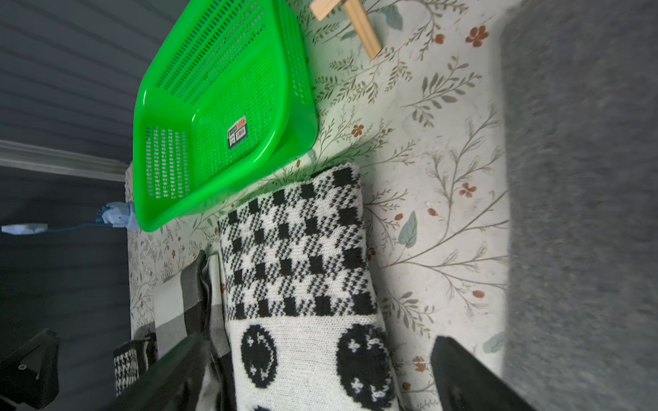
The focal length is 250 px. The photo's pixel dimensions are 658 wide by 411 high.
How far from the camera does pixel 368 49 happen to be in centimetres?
27.3

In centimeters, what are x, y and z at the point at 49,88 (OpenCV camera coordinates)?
(-58.3, -22.6, 50.4)

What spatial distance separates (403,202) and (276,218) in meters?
0.15

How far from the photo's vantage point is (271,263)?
297 millimetres

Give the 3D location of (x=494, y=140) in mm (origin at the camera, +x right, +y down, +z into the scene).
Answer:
(139, -51, 216)

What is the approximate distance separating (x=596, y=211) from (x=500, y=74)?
0.13 meters

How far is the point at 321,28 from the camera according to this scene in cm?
33.6

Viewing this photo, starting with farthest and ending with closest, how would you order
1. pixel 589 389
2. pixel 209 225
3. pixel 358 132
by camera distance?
pixel 209 225 → pixel 358 132 → pixel 589 389

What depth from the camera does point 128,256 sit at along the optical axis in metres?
0.71

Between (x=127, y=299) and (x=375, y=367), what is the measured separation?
0.81 meters

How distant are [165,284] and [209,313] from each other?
176mm

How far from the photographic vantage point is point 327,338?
9.46 inches

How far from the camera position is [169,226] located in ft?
1.87

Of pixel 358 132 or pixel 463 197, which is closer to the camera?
pixel 463 197

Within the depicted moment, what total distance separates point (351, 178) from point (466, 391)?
0.18 meters

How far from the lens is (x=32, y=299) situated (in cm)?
56.7

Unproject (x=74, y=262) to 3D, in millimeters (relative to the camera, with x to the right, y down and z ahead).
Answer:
(-680, 143, 645)

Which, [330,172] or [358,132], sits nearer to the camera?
[330,172]

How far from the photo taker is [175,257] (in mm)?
538

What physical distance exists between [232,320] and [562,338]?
327mm

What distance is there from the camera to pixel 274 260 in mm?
294

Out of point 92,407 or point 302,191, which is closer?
point 302,191

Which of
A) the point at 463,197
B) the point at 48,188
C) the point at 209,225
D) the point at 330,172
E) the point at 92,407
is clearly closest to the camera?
the point at 463,197
